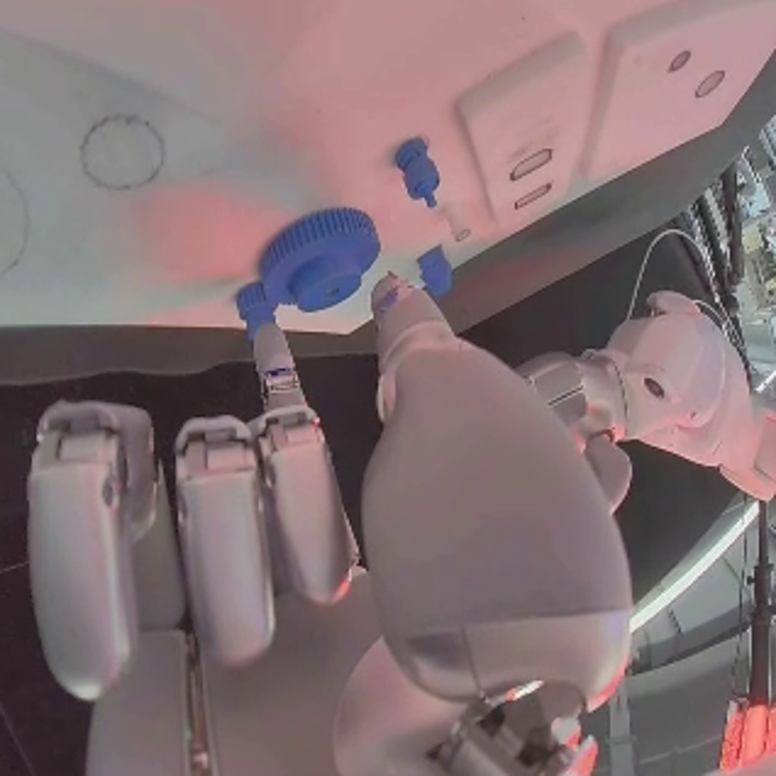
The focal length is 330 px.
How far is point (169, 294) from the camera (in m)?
0.14
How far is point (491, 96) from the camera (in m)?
0.10
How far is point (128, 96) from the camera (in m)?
0.05
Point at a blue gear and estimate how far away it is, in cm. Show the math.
Pixel: (320, 259)
Edges: (264, 288), (373, 234)
Size in the image = √((373 − 264)² + (288 − 234)²) = 122 px
True size ≈ 5.5 cm
Depth = focal length × true size / size in the image = 330 × 5.5 / 122 = 14.9 cm
